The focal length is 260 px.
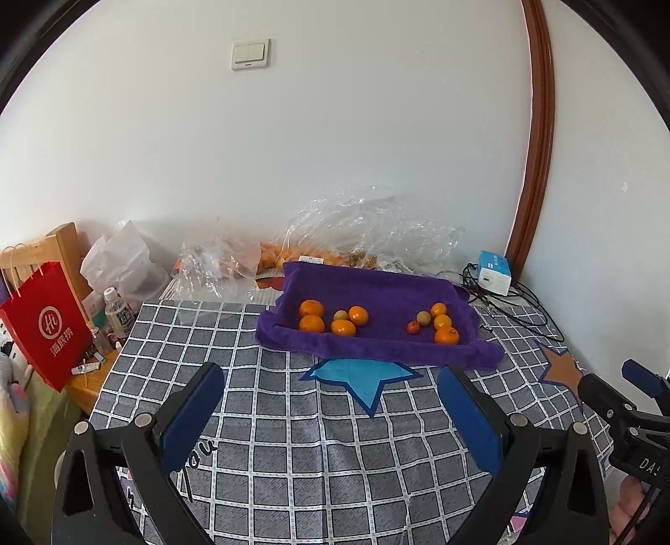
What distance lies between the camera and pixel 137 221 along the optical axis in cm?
56.9

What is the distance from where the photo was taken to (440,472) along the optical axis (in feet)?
0.734

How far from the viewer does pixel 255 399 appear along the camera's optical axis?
29.8 cm

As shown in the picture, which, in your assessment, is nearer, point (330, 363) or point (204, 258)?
point (330, 363)

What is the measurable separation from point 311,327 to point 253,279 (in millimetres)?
144

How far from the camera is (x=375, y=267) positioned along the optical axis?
0.555 meters

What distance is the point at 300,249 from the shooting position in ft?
1.896

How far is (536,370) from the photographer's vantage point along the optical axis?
0.343 m

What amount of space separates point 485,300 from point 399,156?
0.398 m

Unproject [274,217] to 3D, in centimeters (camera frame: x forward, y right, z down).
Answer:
(60.9, -13.9, -18.2)

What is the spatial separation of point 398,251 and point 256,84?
1.726 feet

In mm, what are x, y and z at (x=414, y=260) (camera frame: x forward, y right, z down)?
(595, 201, -73)

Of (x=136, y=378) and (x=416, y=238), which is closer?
(x=136, y=378)

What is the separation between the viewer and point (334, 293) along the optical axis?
1.671 feet

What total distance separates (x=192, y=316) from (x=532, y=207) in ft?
2.994

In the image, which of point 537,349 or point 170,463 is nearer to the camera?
point 170,463

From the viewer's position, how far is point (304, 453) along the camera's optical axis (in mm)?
246
